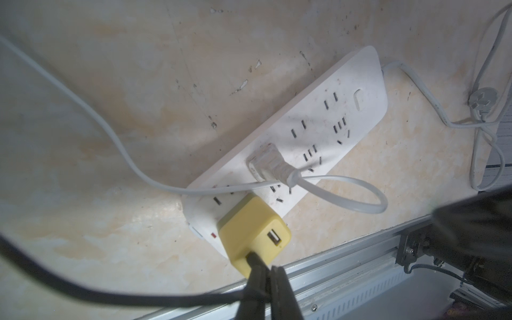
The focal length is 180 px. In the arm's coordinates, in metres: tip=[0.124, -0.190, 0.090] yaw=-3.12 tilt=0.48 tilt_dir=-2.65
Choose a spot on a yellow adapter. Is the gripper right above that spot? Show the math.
Yellow adapter: at (255, 230)
Going straight down, the gripper lands at: (241, 235)
Error right in the picture ≈ 0.008 m
Error up in the picture ≈ 0.003 m
Picture right, in the arm's axes = (cos(yaw), sin(yaw)) = (cos(-3.12), sin(-3.12)) = (-1.000, -0.022)
Picture up, in the arm's axes = (-sin(yaw), cos(yaw)) = (0.022, -1.000)
Move = error right × picture right + error up × picture up = 0.008 × (-1.000, -0.022) + 0.003 × (0.022, -1.000) = (-0.008, -0.003) m
Goal = tip + move = (0.124, -0.190) + (-0.008, -0.003) = (0.116, -0.193) m
Distance to move = √((-0.008)² + (-0.003)²) = 0.009 m
Lined up (within 0.02 m)? 0.009 < 0.02, so yes
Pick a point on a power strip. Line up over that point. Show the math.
Power strip: at (346, 110)
Going straight down, the gripper lands at: (241, 235)
Error right in the picture ≈ 0.121 m
Error up in the picture ≈ 0.076 m
Picture right, in the arm's axes = (cos(yaw), sin(yaw)) = (cos(-3.12), sin(-3.12)) = (-1.000, -0.022)
Picture up, in the arm's axes = (-sin(yaw), cos(yaw)) = (0.022, -1.000)
Move = error right × picture right + error up × picture up = 0.121 × (-1.000, -0.022) + 0.076 × (0.022, -1.000) = (-0.119, -0.079) m
Goal = tip + move = (0.124, -0.190) + (-0.119, -0.079) = (0.005, -0.269) m
Distance to move = √((-0.119)² + (-0.079)²) = 0.143 m
Lined up to begin with (within 0.02 m)? 0.143 ≥ 0.02, so no
